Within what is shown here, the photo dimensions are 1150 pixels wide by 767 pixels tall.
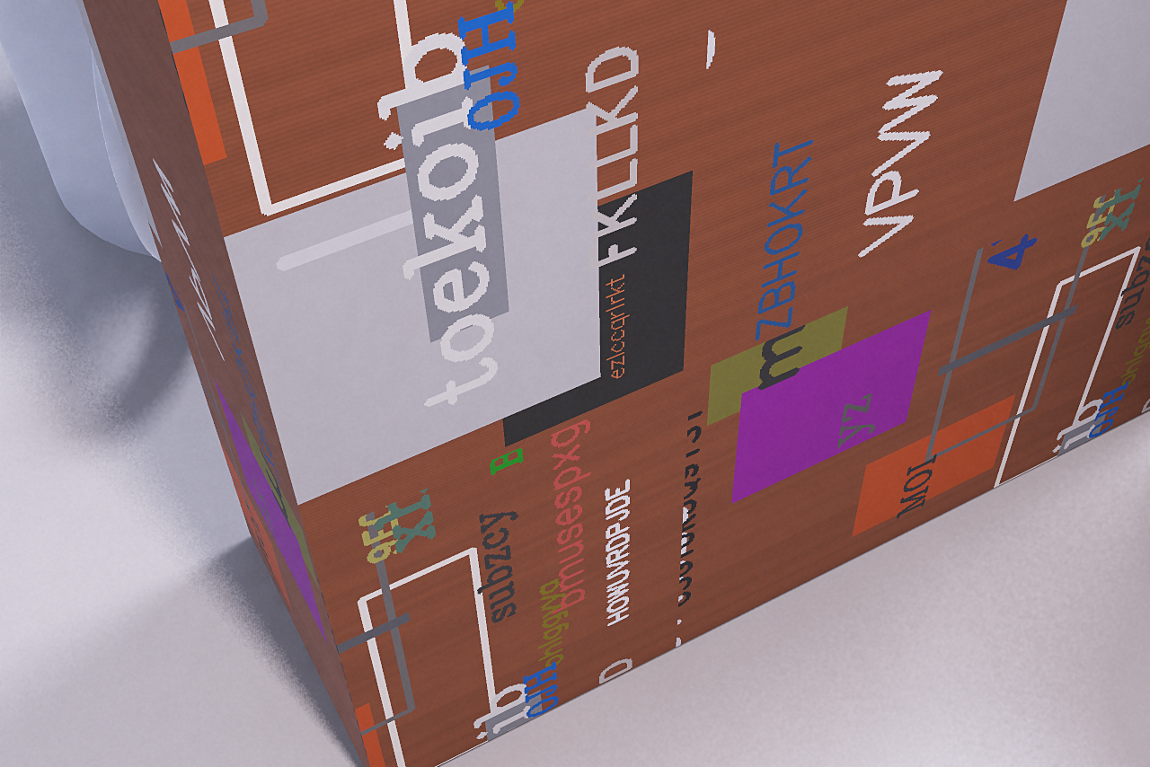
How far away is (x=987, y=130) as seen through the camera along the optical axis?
17.2cm

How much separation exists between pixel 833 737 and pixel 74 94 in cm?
17.4

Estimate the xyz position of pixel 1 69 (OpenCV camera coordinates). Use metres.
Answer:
(-0.134, -0.073, 0.332)

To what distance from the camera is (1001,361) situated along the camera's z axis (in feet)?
0.70

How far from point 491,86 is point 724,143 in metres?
0.03

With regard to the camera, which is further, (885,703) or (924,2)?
(885,703)

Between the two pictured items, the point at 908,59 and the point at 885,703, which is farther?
the point at 885,703

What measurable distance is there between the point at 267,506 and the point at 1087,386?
13.3 cm

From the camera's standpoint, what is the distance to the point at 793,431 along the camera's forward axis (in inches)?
7.74

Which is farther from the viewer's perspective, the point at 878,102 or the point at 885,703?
the point at 885,703

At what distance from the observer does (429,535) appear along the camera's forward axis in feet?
0.56

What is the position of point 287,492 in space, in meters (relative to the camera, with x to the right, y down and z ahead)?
(-0.032, 0.012, 0.160)

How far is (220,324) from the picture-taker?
15.6 centimetres

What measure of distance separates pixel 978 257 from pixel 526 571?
2.89 inches

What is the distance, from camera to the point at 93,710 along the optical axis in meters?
0.22

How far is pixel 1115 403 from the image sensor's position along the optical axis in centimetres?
24.3

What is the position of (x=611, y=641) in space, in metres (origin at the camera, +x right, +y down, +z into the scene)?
(0.005, 0.038, 0.210)

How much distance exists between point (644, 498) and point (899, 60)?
0.07 metres

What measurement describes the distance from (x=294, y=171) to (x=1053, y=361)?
139 millimetres

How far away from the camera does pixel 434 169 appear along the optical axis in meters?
0.13

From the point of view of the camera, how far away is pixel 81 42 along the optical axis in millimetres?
249
